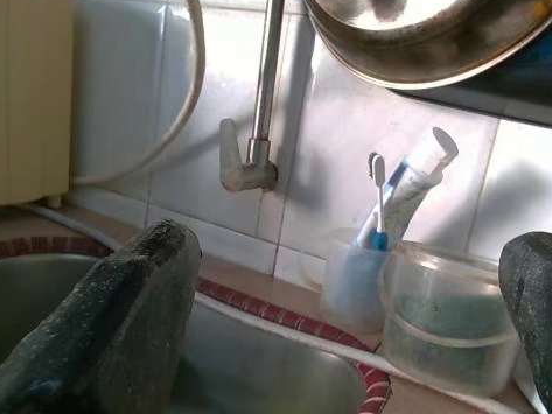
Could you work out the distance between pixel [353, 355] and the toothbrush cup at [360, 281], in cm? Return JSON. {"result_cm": 6.5}
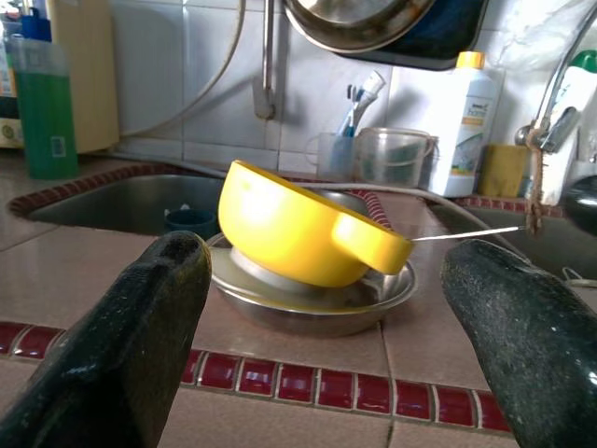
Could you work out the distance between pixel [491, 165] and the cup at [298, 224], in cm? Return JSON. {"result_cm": 59.3}
